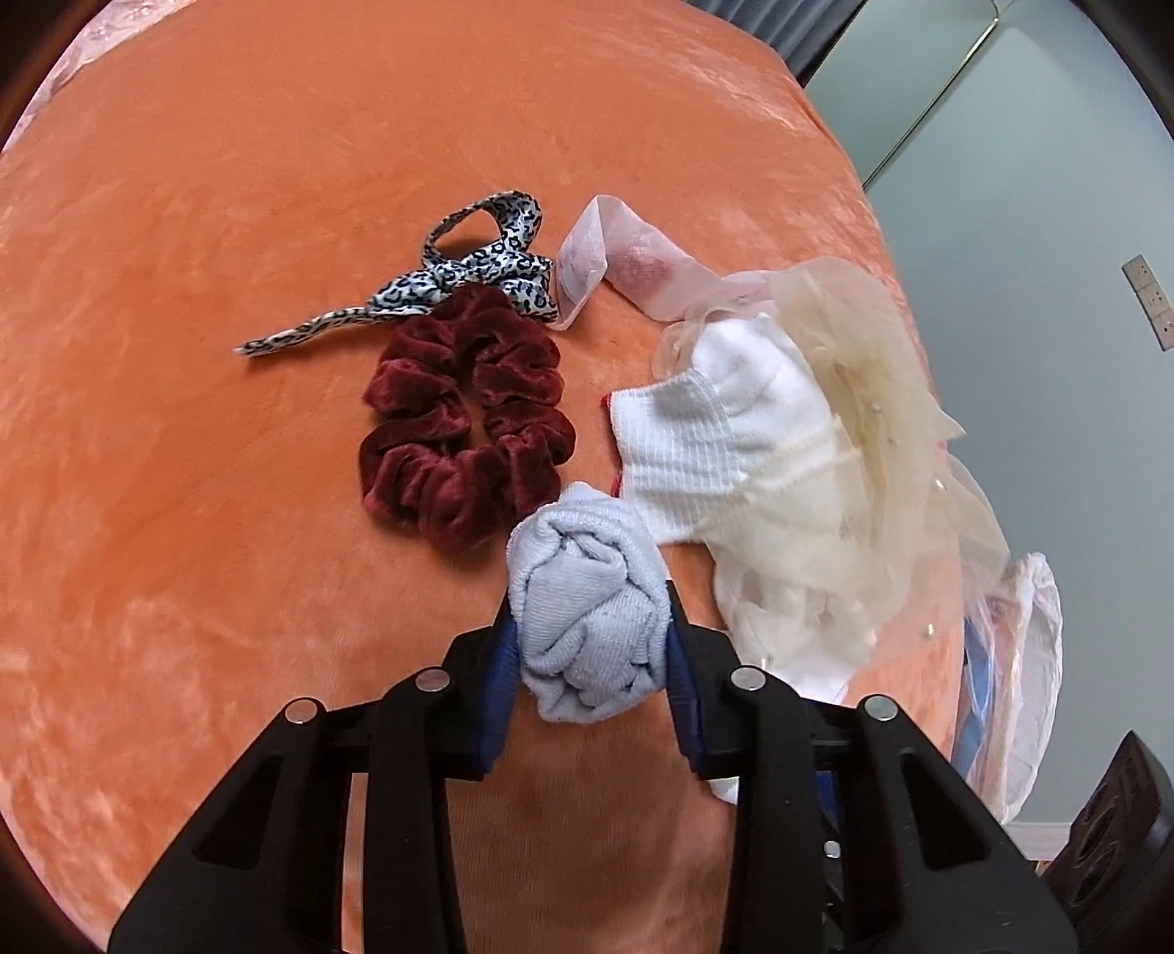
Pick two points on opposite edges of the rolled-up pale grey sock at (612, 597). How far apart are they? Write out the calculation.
True size ≈ 3.6 cm
Endpoints: (513, 614), (666, 589)
Apparent size = √((666 - 513)² + (614 - 589)²) = 155 px
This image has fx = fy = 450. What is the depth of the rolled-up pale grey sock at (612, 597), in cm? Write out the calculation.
Depth = focal length · true size / apparent size = 450 · 3.6 / 155 = 10.5 cm
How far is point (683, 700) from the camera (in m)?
0.08
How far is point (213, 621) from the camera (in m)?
0.10
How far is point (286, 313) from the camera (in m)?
0.14
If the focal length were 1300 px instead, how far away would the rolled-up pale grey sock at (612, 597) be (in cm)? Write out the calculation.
Depth = focal length · true size / apparent size = 1300 · 3.6 / 155 = 30.2 cm
